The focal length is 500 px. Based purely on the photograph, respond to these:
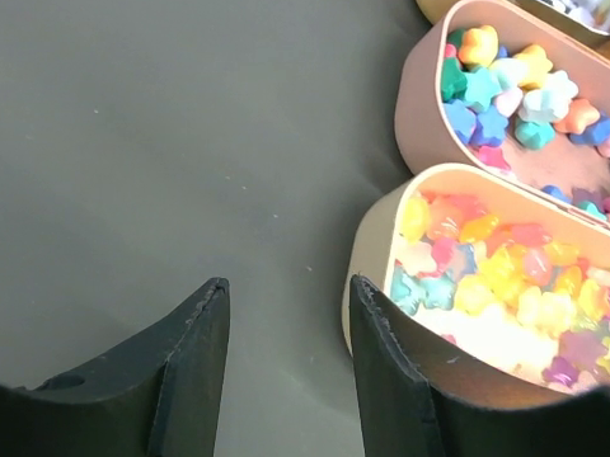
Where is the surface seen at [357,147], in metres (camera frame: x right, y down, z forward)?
(0.026, -0.041, 0.251)

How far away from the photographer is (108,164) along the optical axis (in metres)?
0.20

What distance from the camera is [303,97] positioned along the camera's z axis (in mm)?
246

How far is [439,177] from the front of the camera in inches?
8.46

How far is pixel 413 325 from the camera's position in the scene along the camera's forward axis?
0.10 meters

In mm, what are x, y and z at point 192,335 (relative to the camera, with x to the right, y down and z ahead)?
(-22, 21, 98)

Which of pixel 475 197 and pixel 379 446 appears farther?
pixel 475 197

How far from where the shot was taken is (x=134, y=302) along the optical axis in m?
0.19

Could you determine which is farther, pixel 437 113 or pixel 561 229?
pixel 561 229

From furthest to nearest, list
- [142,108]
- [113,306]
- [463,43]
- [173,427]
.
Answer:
[463,43] > [142,108] > [113,306] > [173,427]

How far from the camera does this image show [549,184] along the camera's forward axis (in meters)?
0.29

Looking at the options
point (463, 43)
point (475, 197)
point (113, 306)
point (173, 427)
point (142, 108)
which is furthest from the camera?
point (463, 43)

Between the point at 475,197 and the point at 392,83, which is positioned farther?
the point at 392,83

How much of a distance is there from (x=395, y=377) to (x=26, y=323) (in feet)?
0.48

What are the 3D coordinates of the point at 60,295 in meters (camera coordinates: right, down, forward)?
(-0.091, 0.025, 0.179)

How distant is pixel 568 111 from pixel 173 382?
29.7cm

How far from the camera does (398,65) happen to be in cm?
27.7

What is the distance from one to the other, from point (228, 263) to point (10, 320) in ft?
0.27

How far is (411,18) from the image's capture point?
29.1 centimetres

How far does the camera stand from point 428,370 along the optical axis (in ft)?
0.27

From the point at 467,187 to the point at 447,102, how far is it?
0.05 meters

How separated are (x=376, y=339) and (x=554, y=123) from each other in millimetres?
258

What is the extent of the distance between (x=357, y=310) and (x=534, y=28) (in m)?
0.22
